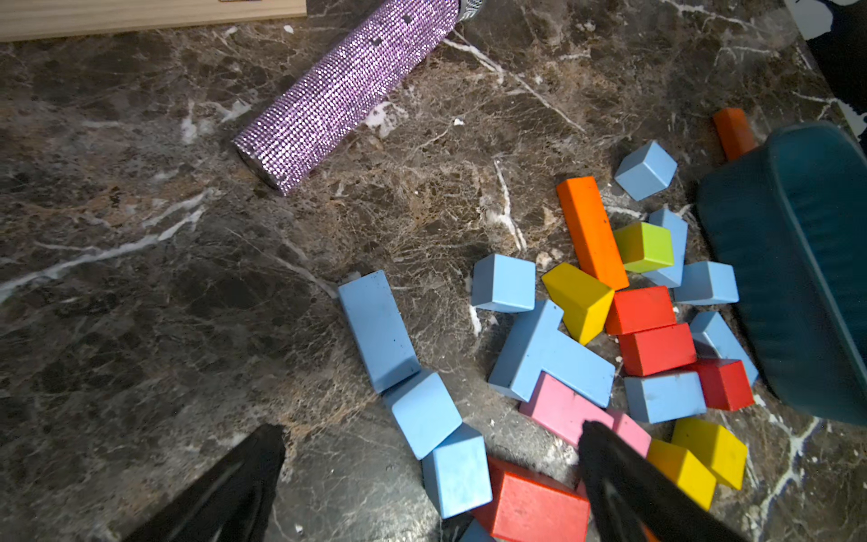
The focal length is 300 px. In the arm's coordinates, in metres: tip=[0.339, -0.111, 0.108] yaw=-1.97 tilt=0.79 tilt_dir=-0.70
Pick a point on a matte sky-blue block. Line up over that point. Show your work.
Matte sky-blue block: pixel (389, 358)
Going straight down, the gripper lands at: (388, 404)
Offset right in the image ≈ 0.002 m
Offset up in the image ≈ 0.021 m
Image right, in the arm's axes = (cos(yaw), sin(yaw)) = (cos(-1.97), sin(-1.97)) = (-0.389, -0.921)
Image up, in the arm's axes = (-sin(yaw), cos(yaw)) = (0.921, -0.389)
Move = offset right · image right + offset up · image up = 0.002 · (-0.389, -0.921) + 0.021 · (0.921, -0.389) = (0.019, -0.010) m
New position = tip + move = (0.339, -0.111) + (0.019, -0.010) = (0.358, -0.121) m
Length of the move = √(0.019² + (-0.010)²) = 0.021 m
Already lined up (within 0.02 m)? 0.021 ≥ 0.02, so no
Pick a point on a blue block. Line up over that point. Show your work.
Blue block: pixel (455, 477)
Going straight down, the gripper lands at: (388, 404)
Offset right in the image ≈ 0.036 m
Offset up in the image ≈ -0.033 m
Image right, in the arm's axes = (cos(yaw), sin(yaw)) = (cos(-1.97), sin(-1.97)) = (-0.389, -0.921)
Image up, in the arm's axes = (-sin(yaw), cos(yaw)) = (0.921, -0.389)
Move = offset right · image right + offset up · image up = 0.036 · (-0.389, -0.921) + (-0.033) · (0.921, -0.389) = (-0.044, -0.020) m
New position = tip + move = (0.339, -0.111) + (-0.044, -0.020) = (0.295, -0.131) m
Length of the move = √((-0.044)² + (-0.020)²) = 0.048 m
Already lined up (within 0.02 m)? 0.048 ≥ 0.02, so no
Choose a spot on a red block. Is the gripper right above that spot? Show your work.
Red block: pixel (660, 348)
Going straight down, the gripper lands at: (388, 404)
Offset right in the image ≈ 0.210 m
Offset up in the image ≈ 0.027 m
Image right, in the arm's axes = (cos(yaw), sin(yaw)) = (cos(-1.97), sin(-1.97)) = (-0.389, -0.921)
Image up, in the arm's axes = (-sin(yaw), cos(yaw)) = (0.921, -0.389)
Move = offset right · image right + offset up · image up = 0.210 · (-0.389, -0.921) + 0.027 · (0.921, -0.389) = (-0.057, -0.204) m
New position = tip + move = (0.339, -0.111) + (-0.057, -0.204) = (0.282, -0.315) m
Length of the move = √((-0.057)² + (-0.204)²) = 0.212 m
Lined up (within 0.02 m)? 0.212 ≥ 0.02, so no
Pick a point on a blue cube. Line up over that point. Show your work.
Blue cube: pixel (645, 172)
Going straight down, the gripper lands at: (388, 404)
Offset right in the image ≈ 0.213 m
Offset up in the image ≈ 0.161 m
Image right, in the arm's axes = (cos(yaw), sin(yaw)) = (cos(-1.97), sin(-1.97)) = (-0.389, -0.921)
Image up, in the arm's axes = (-sin(yaw), cos(yaw)) = (0.921, -0.389)
Move = offset right · image right + offset up · image up = 0.213 · (-0.389, -0.921) + 0.161 · (0.921, -0.389) = (0.065, -0.259) m
New position = tip + move = (0.339, -0.111) + (0.065, -0.259) = (0.404, -0.370) m
Length of the move = √(0.065² + (-0.259)²) = 0.267 m
Already lined up (within 0.02 m)? 0.267 ≥ 0.02, so no
